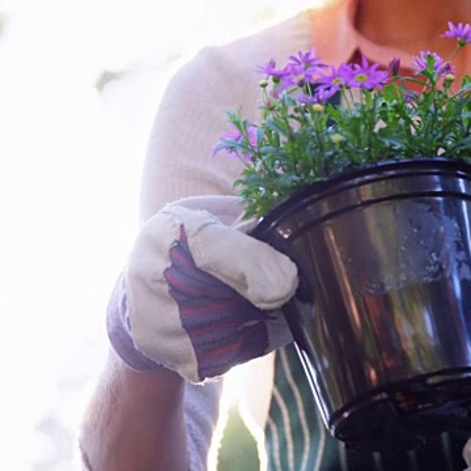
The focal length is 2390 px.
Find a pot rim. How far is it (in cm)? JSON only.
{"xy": [373, 170], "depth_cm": 166.2}
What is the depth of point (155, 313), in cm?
168.9
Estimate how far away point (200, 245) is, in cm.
168.4
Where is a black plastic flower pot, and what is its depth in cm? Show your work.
Pixel: (395, 300)
Endpoints: (380, 164), (414, 446)
Size in pixels = √((414 - 380)² + (446 - 164)²) = 284 px
Real size ≈ 19.9 cm
Depth = focal length · real size / size in pixels = 2390 · 19.9 / 284 = 167.5 cm
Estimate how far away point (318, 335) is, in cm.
169.0
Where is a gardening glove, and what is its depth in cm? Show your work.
Pixel: (200, 292)
Endpoints: (123, 360), (257, 240)
Size in pixels = √((257 - 123)² + (360 - 240)²) = 180 px
Real size ≈ 12.7 cm
Depth = focal length · real size / size in pixels = 2390 · 12.7 / 180 = 168.6 cm
